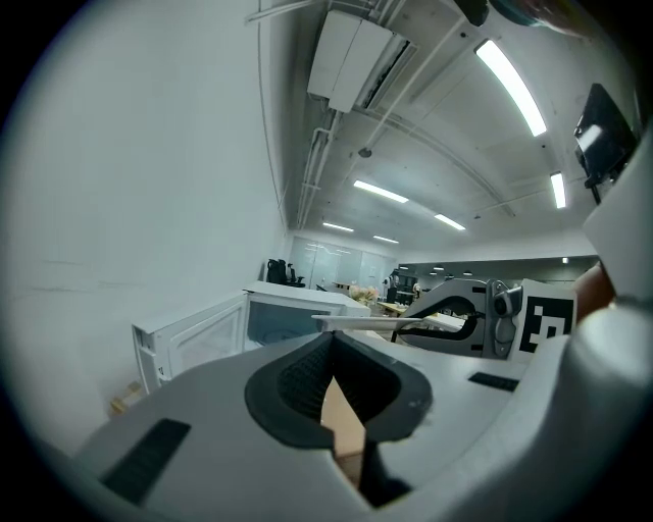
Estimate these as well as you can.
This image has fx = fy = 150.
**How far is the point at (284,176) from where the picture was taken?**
It's about 2.39 m away.

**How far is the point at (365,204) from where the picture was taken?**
It's about 4.65 m away.

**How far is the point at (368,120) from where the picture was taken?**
It's about 1.90 m away.

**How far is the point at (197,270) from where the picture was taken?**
It's about 0.63 m away.

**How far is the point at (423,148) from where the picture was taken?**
It's about 2.12 m away.

